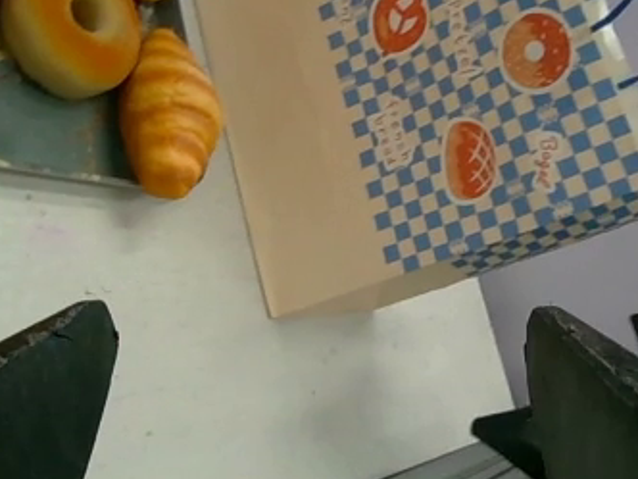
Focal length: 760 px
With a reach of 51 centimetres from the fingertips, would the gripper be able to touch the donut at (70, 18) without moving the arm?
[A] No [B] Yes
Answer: [B]
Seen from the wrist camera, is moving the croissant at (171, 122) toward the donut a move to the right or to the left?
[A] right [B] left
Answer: [B]
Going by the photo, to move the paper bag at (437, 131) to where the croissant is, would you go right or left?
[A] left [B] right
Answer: [A]
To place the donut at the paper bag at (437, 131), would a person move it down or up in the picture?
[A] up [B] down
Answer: [B]
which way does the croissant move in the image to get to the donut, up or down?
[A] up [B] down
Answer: [A]
